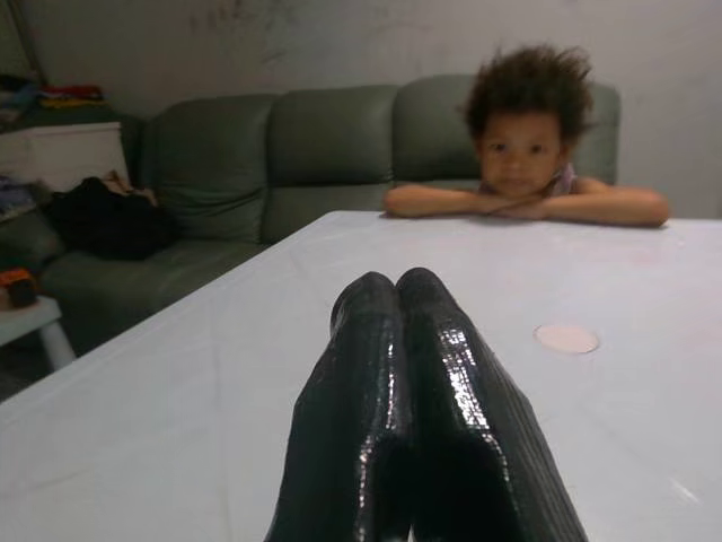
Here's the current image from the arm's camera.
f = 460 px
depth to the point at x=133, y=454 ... 285 mm.
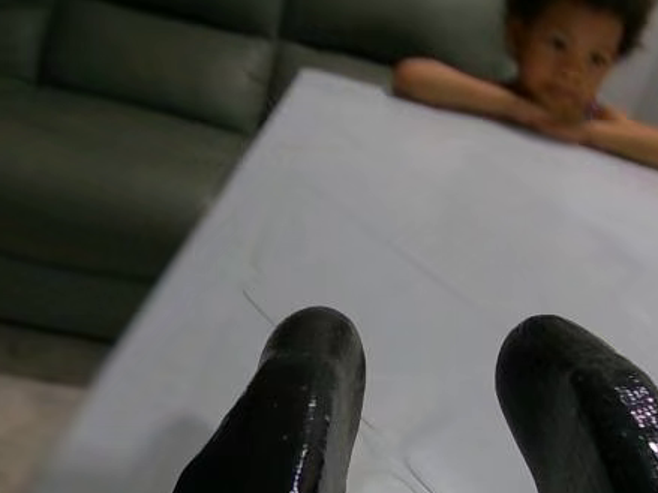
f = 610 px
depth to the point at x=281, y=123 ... 538 mm.
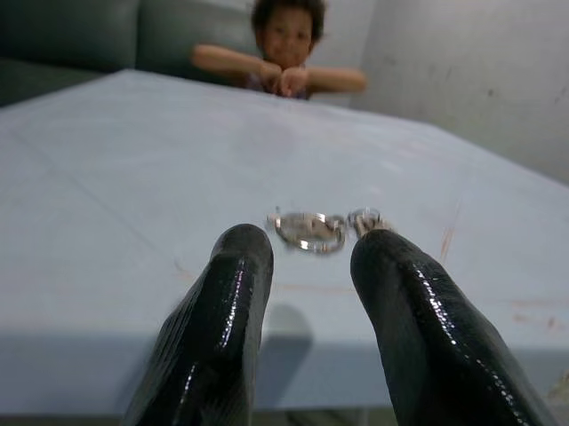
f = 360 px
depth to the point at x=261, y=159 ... 353 mm.
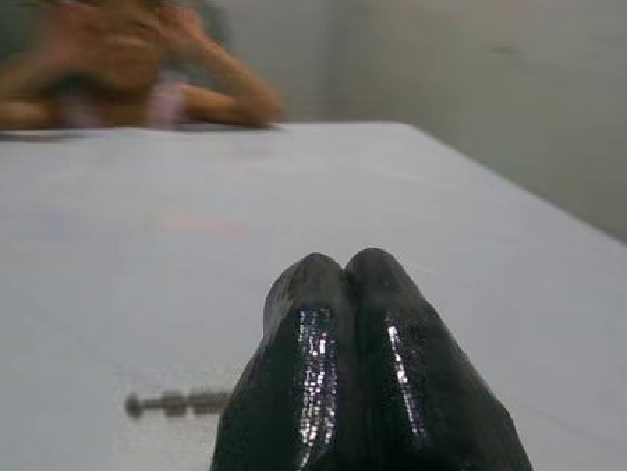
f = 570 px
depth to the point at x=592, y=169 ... 870 mm.
